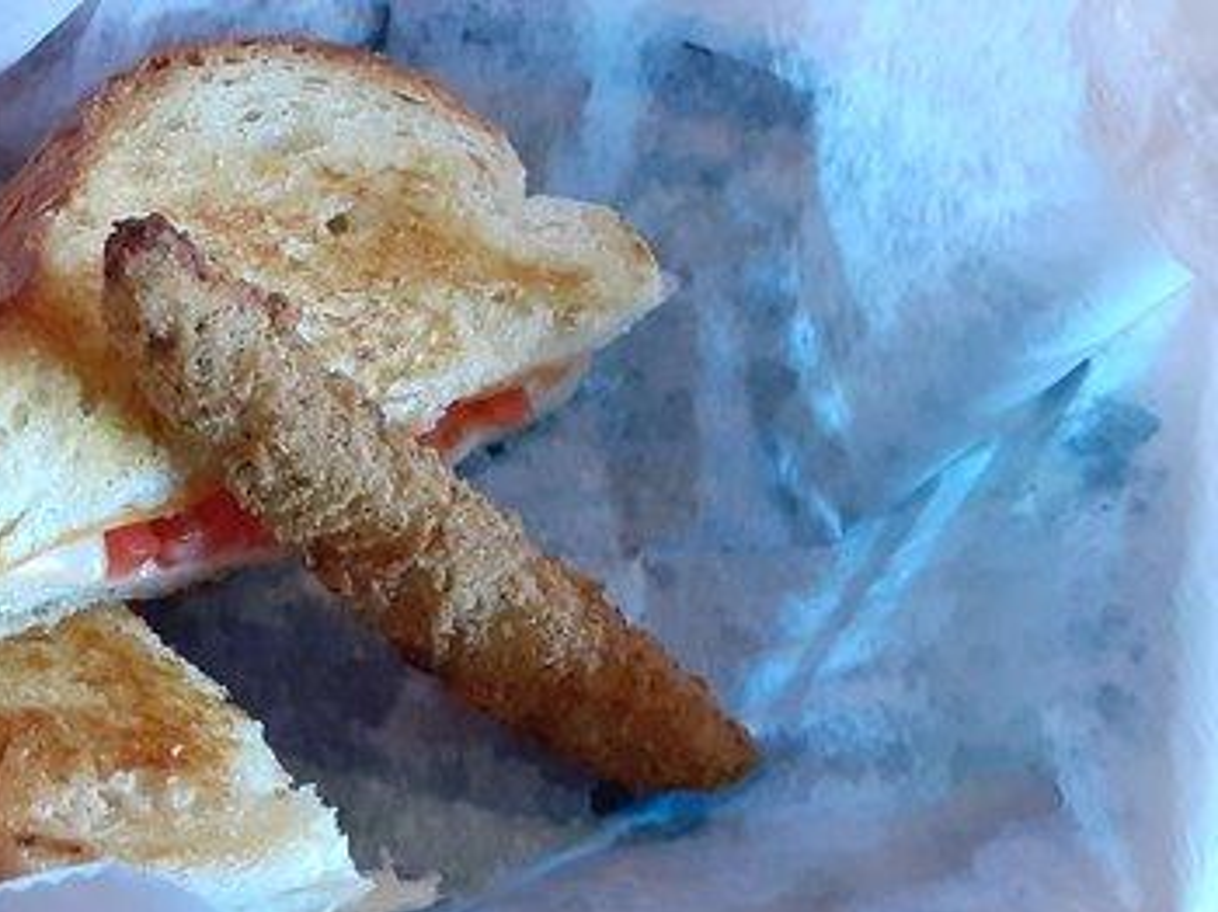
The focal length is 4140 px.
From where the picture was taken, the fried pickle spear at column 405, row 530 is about 22.2in away.
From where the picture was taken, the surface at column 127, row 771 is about 21.8in away.
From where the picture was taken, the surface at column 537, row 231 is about 24.7in away.
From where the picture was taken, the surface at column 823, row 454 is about 25.1in away.
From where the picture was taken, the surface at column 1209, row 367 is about 22.5in away.
